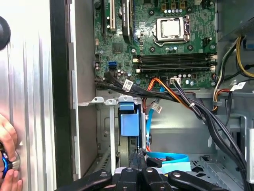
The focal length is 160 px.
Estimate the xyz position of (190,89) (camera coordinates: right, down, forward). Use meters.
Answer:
(0.130, -0.016, 0.321)

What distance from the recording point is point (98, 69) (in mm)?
322

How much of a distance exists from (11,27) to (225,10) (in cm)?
45.9

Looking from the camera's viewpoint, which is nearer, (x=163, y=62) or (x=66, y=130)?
(x=66, y=130)

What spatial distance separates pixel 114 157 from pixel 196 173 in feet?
0.556

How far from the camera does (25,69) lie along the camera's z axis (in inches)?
14.28

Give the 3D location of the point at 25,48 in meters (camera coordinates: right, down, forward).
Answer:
(-0.235, -0.113, 0.361)

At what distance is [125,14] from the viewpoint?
0.252 m

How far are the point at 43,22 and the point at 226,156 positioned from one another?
47.3cm

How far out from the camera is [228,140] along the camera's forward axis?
229 millimetres

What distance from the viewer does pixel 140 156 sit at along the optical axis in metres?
0.157

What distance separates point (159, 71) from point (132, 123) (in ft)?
0.488

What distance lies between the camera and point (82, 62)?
0.254 meters

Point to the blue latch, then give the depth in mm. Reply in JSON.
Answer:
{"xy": [128, 121], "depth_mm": 186}

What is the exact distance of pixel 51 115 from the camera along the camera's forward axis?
36.0cm

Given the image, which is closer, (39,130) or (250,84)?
(250,84)

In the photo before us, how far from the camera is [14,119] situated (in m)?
0.368

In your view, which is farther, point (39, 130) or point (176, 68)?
point (39, 130)
